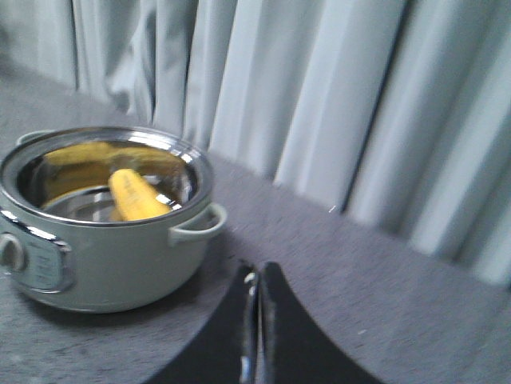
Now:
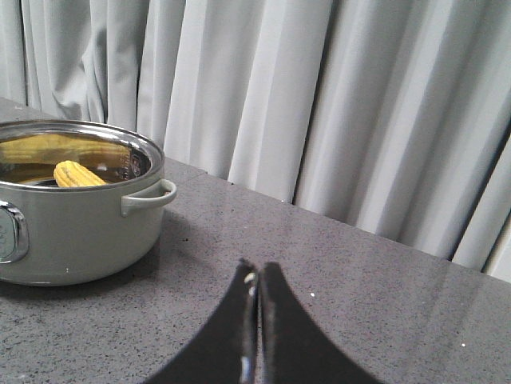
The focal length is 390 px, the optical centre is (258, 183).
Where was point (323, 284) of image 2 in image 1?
[373, 319]
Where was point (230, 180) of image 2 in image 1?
[277, 182]
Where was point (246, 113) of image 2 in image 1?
[299, 112]
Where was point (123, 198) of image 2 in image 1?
[170, 229]
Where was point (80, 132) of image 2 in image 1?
[129, 141]
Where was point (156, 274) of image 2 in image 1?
[200, 298]
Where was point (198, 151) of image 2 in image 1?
[246, 148]
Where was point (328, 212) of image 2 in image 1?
[382, 224]
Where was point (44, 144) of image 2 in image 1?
[93, 152]
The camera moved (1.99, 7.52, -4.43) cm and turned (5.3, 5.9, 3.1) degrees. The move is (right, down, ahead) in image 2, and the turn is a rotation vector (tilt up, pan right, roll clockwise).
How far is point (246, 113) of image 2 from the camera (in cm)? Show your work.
In image 1: (299, 112)
Lens distortion: small
Without the rotation = (299, 112) rotated by (-5.3, -5.9, -3.1) degrees = (256, 148)
Shift in y = 148 − 113 = 35 px
Pixels from centre = 148 − 183 = -35 px
Depth = (focal length × move down − pixels from centre × move ahead) ÷ shift = (390 × 7.52 − (-35) × (-4.43)) ÷ 35 = (2932.8 − 155.05) ÷ 35 = 2777.75 ÷ 35 = 79.4 cm
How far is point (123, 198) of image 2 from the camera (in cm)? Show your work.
In image 1: (170, 229)
Lens distortion: small
Without the rotation = (170, 229) rotated by (-5.3, -5.9, -3.1) degrees = (129, 274)
Shift in y = 274 − 198 = 76 px
Pixels from centre = 274 − 183 = 91 px
Depth = (focal length × move down − pixels from centre × move ahead) ÷ shift = (390 × 7.52 − 91 × (-4.43)) ÷ 76 = (2932.8 − (-403.13)) ÷ 76 = 3335.93 ÷ 76 = 43.9 cm
